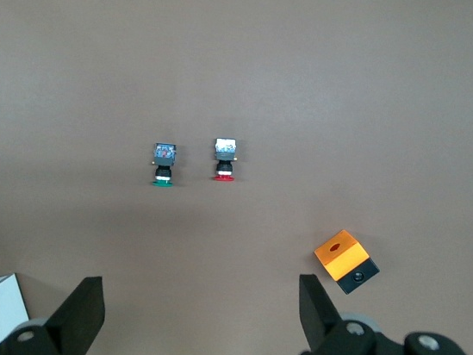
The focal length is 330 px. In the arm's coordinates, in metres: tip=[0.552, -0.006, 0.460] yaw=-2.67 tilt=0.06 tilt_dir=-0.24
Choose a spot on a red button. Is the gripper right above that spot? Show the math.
Red button: at (224, 161)
Spot straight below the gripper: (226, 175)
Offset right in the picture ≈ -0.004 m
Offset up in the picture ≈ 0.023 m
Picture right, in the arm's axes = (cos(yaw), sin(yaw)) = (cos(-2.67), sin(-2.67)) = (-0.891, -0.454)
Picture up, in the arm's axes = (-sin(yaw), cos(yaw)) = (0.454, -0.891)
Move = offset right × picture right + offset up × picture up = -0.004 × (-0.891, -0.454) + 0.023 × (0.454, -0.891) = (0.014, -0.019) m
New position = tip + move = (0.552, -0.006) + (0.014, -0.019) = (0.566, -0.025) m
Distance to move = √(0.014² + (-0.019)²) = 0.024 m
Lined up (within 0.02 m)? 0.024 ≥ 0.02, so no
